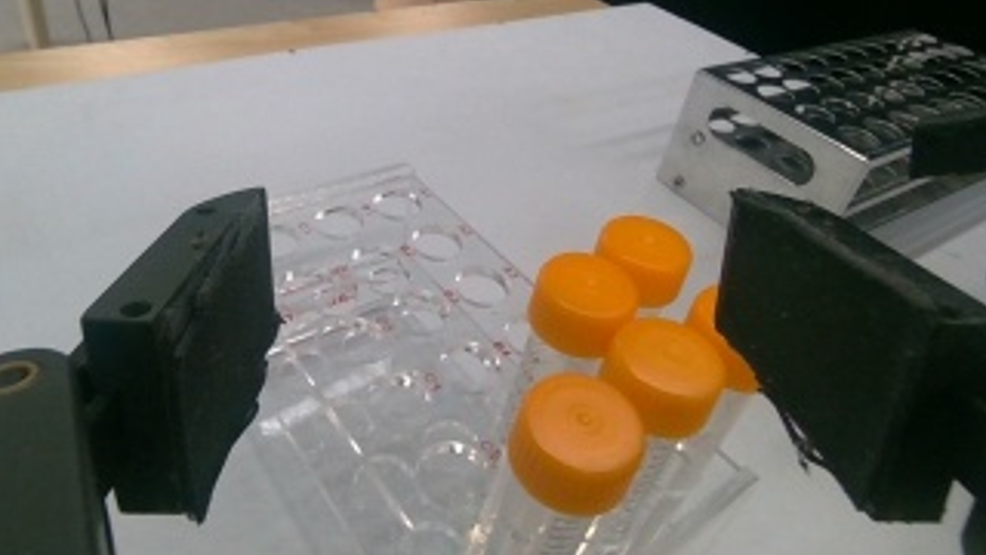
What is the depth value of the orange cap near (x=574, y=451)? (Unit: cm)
10.2cm
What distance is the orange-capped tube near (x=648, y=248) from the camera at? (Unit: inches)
5.8in
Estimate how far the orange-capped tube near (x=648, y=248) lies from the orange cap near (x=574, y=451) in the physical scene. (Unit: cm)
6.0cm
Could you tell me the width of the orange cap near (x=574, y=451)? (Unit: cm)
2.0cm
